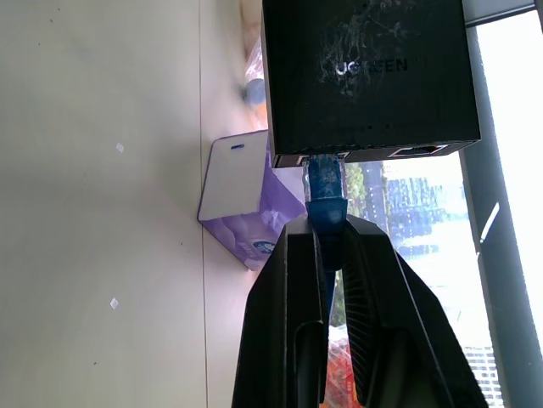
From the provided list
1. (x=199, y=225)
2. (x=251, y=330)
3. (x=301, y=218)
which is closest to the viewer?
(x=251, y=330)

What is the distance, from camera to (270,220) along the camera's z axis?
0.318 metres

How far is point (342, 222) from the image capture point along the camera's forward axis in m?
0.089

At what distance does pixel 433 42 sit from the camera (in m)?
0.083

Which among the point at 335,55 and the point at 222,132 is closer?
the point at 335,55

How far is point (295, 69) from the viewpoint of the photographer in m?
0.084

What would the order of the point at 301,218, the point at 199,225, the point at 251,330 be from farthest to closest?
the point at 199,225, the point at 301,218, the point at 251,330

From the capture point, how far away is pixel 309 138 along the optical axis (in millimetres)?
83

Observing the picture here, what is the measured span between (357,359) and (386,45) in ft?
0.246

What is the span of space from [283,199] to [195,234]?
88 millimetres

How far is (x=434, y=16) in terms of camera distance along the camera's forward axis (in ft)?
0.271

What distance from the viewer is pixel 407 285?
6.6 centimetres

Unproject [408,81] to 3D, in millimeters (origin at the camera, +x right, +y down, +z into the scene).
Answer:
(36, -31, 84)

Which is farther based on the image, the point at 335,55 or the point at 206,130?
the point at 206,130

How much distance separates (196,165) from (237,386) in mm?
287

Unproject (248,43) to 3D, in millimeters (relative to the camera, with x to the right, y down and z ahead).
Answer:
(-31, -265, 551)

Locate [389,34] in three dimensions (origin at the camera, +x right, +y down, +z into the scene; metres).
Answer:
(0.031, -0.043, 0.083)

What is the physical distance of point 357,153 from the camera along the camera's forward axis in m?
0.086

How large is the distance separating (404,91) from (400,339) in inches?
2.31

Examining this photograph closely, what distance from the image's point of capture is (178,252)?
0.275 meters

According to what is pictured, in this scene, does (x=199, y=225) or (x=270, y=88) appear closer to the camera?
(x=270, y=88)

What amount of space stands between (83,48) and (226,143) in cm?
18.6

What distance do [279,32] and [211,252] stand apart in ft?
0.901
